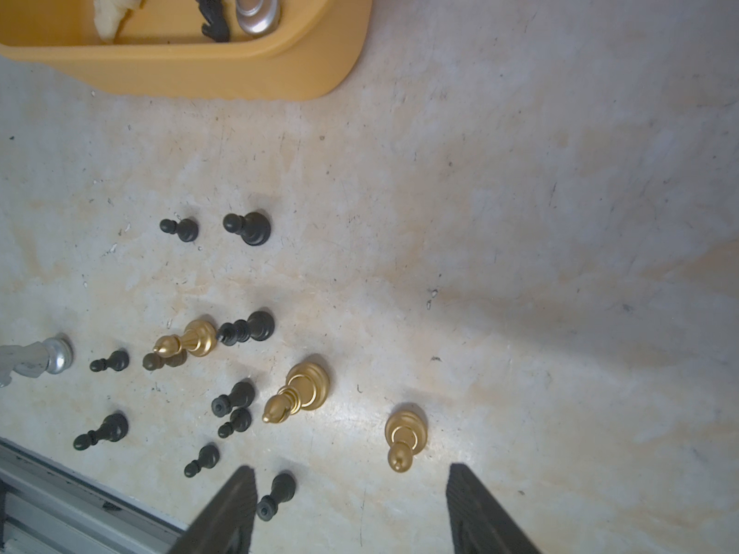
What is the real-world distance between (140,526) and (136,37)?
0.360 metres

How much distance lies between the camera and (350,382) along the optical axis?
20.0cm

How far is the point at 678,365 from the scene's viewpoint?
0.532ft

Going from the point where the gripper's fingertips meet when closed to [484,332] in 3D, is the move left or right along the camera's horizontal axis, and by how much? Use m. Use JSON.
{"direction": "right", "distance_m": 0.070}

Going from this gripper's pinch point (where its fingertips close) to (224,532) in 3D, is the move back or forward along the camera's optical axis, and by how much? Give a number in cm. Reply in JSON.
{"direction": "back", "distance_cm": 2.7}

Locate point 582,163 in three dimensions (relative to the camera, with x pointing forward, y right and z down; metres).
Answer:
(0.169, 0.110, -0.054)

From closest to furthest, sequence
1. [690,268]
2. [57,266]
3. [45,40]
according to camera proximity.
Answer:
1. [690,268]
2. [45,40]
3. [57,266]

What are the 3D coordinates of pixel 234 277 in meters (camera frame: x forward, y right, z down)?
(0.217, -0.097, 0.001)

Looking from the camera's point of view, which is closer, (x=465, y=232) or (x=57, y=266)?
(x=465, y=232)

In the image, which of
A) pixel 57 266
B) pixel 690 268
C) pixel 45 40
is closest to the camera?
pixel 690 268

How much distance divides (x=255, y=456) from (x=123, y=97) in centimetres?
27.3

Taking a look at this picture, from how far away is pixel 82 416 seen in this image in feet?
0.830

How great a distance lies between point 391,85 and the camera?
0.189 metres

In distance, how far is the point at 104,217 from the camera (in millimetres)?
241

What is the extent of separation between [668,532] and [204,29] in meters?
0.378

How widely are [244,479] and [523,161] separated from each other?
186 mm

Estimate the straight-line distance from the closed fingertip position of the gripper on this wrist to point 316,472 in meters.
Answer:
0.138

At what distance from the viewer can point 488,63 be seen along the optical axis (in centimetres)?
17.8

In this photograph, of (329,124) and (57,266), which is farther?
(57,266)

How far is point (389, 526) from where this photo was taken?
0.197 metres

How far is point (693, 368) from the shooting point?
0.161 m

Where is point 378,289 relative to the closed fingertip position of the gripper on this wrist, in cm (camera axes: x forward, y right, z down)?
(10.1, 1.0, -4.6)

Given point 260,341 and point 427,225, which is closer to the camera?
point 427,225

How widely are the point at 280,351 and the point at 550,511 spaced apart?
0.184 m

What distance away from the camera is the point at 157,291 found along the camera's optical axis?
23.2cm

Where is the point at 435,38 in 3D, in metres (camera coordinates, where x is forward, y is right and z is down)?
(0.183, 0.037, -0.125)

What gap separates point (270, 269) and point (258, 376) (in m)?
0.071
